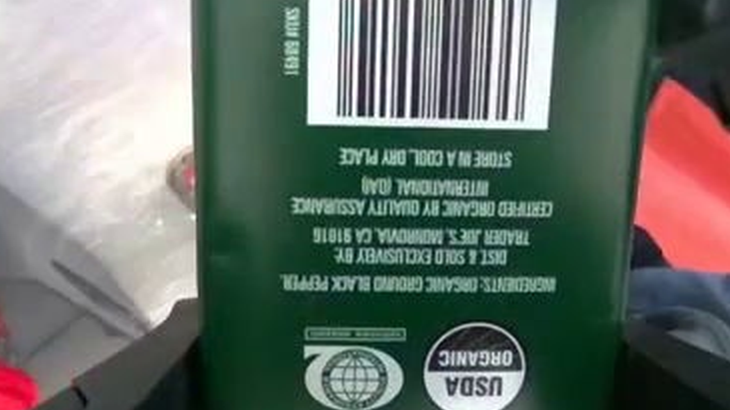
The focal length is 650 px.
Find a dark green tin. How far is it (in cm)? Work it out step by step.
Pixel: (427, 7)
Edge pixels: (199, 180), (635, 180)
Apparent size = 635 - 199 = 436 px
Actual size: about 5.1 cm
Depth = focal length * actual size / apparent size = 650 * 5.1 / 436 = 7.6 cm
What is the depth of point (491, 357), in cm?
8.0
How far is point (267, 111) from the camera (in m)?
0.073
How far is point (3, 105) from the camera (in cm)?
23.1
